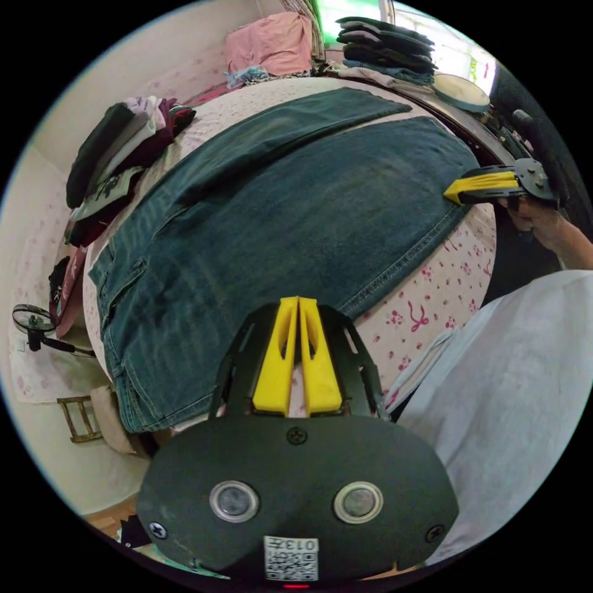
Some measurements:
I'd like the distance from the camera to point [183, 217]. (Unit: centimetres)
21.2 cm.
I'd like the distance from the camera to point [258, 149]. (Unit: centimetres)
21.7 cm.
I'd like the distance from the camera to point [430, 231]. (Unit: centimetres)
18.1 cm.
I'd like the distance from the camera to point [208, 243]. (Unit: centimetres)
21.7 cm.
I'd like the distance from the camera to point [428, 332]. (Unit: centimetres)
16.8 cm.
